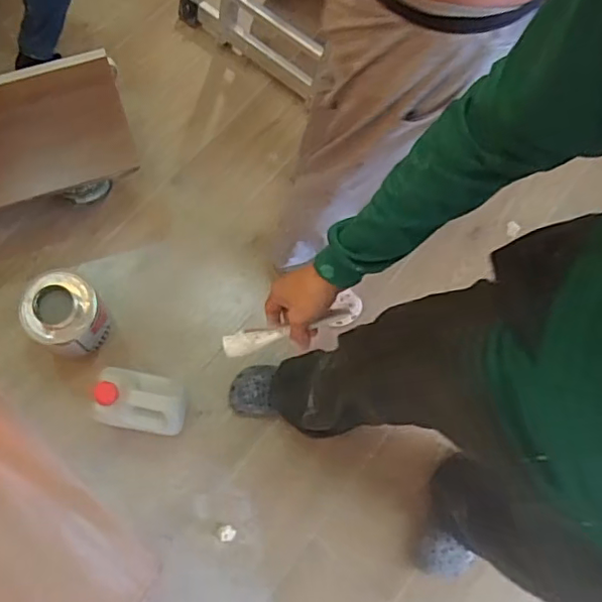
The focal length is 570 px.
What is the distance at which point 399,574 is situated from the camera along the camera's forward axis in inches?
50.01

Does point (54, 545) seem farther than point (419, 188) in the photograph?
Yes

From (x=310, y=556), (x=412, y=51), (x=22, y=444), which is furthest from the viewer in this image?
(x=310, y=556)

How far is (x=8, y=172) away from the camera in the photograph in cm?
123.8

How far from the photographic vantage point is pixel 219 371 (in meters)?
1.341

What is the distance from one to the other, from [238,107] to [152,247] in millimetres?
458

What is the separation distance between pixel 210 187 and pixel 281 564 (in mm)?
873

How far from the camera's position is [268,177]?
1489mm

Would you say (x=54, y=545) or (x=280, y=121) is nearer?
(x=54, y=545)

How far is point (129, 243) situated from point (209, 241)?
20.1cm

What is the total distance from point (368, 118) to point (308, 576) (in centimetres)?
93.8

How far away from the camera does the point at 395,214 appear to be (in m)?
0.553

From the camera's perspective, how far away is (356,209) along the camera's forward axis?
38.06 inches

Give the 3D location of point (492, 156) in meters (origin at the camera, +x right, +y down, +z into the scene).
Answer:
(0.148, -0.116, 0.467)

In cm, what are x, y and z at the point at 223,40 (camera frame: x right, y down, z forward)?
(-20.8, -71.3, 147.0)

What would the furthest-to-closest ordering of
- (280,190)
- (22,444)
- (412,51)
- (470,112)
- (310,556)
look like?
(280,190)
(310,556)
(22,444)
(412,51)
(470,112)

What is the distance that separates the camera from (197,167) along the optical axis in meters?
1.466

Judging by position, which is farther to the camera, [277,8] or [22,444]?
[277,8]

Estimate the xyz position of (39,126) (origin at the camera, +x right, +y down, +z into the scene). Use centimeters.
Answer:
(-61.5, -41.1, 123.1)

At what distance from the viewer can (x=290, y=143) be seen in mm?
1503

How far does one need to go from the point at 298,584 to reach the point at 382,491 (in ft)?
0.820

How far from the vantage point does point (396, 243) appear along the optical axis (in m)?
0.591

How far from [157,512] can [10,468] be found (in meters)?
0.350
